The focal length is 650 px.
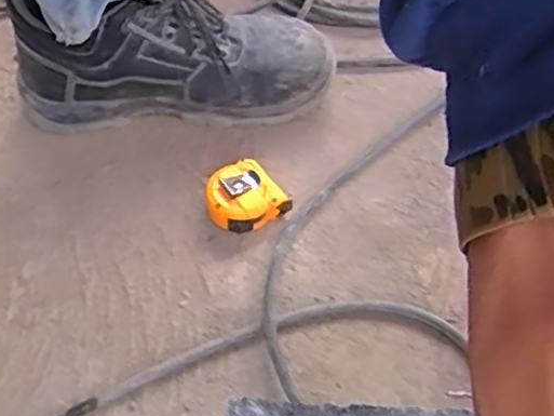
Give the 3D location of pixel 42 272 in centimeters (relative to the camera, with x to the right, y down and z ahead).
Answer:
(-18.9, 5.2, 51.5)

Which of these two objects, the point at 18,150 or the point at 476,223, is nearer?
the point at 476,223

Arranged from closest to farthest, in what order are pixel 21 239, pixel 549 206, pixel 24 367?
1. pixel 549 206
2. pixel 24 367
3. pixel 21 239

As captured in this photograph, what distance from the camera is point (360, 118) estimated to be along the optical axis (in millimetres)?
621

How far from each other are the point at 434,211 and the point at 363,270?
0.089 m

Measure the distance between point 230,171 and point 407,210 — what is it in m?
0.156

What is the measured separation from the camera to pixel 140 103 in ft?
1.912

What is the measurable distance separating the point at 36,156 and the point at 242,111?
0.193m

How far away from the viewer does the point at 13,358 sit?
477mm

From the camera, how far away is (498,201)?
148 mm

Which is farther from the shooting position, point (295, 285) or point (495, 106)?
point (295, 285)

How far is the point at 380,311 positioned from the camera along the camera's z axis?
19.73 inches

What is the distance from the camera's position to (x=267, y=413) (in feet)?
0.776

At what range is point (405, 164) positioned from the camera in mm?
587

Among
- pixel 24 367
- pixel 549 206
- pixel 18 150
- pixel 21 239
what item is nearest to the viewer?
pixel 549 206

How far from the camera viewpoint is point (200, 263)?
52.3 cm

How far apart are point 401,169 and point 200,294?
214 millimetres

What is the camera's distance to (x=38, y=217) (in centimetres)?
54.4

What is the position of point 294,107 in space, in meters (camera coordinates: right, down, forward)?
(0.016, -0.093, 0.600)

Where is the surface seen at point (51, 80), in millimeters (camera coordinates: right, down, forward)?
(-192, -109, 543)

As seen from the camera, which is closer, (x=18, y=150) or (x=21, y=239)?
(x=21, y=239)

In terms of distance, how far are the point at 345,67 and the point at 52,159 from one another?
30.0cm

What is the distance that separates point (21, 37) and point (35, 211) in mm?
145
